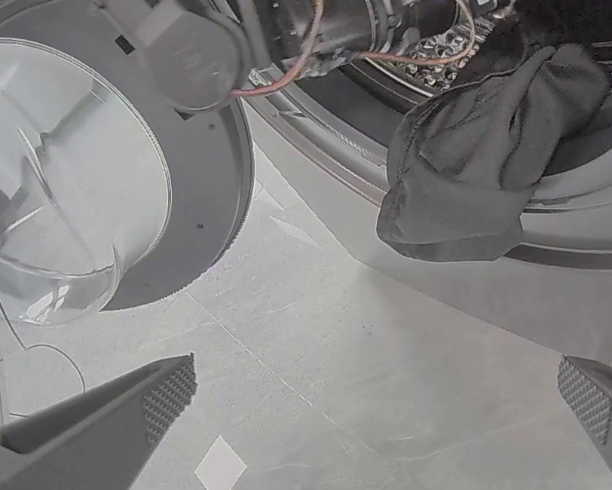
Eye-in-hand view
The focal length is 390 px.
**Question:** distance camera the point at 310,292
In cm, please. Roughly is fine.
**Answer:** Approximately 72 cm.

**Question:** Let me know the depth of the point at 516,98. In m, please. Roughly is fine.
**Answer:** Approximately 0.20 m.

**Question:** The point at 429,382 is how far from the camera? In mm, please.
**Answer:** Approximately 515 mm.

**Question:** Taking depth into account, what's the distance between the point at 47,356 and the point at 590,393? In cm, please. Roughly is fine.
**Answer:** Approximately 125 cm.

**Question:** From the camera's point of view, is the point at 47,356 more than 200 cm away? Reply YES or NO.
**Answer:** NO.

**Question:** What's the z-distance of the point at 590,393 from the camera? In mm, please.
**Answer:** Approximately 82 mm.

